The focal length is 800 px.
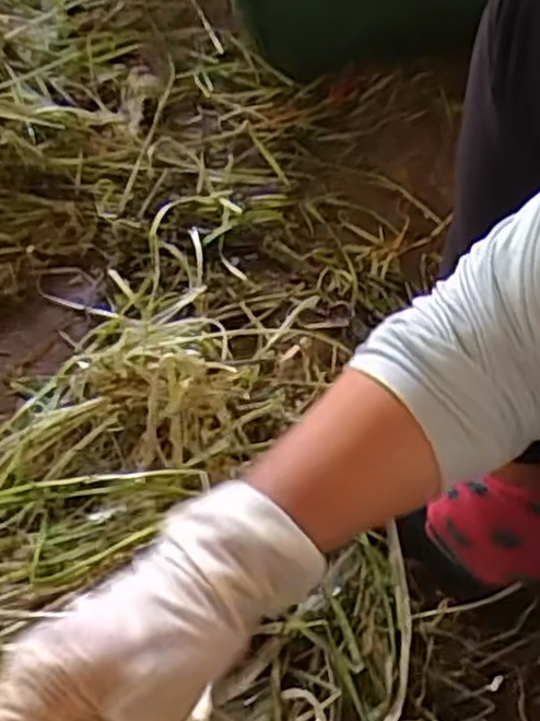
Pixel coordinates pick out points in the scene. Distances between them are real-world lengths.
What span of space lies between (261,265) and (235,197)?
9.9 cm

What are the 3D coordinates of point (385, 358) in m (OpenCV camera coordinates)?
(0.055, -0.001, 0.375)

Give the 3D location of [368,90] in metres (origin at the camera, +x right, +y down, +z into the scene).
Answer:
(0.122, -0.331, 0.971)

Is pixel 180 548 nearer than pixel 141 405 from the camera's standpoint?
Yes

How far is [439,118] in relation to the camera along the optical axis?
3.122 ft

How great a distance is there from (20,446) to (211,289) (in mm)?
237

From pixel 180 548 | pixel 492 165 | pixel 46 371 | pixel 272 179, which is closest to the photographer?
pixel 180 548

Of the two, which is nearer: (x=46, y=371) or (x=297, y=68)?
(x=46, y=371)

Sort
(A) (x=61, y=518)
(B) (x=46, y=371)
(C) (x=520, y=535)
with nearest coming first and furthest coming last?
(C) (x=520, y=535) < (A) (x=61, y=518) < (B) (x=46, y=371)

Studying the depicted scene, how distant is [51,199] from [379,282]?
0.353 meters

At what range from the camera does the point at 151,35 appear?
103.9cm

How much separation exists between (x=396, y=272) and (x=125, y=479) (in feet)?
1.155

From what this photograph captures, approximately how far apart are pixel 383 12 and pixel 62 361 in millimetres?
537

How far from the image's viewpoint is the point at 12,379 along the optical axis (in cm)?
76.8

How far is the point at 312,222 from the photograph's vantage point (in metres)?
0.863

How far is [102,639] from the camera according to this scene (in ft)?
0.976

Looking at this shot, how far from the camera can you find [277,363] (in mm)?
727

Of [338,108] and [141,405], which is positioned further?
[338,108]

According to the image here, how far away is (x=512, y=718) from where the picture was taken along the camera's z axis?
0.574 metres

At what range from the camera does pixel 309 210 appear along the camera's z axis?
86.9 cm

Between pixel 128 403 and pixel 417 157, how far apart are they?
462 mm

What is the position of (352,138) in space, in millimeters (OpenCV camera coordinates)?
(98, -263, 941)

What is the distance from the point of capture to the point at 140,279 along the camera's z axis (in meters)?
0.820
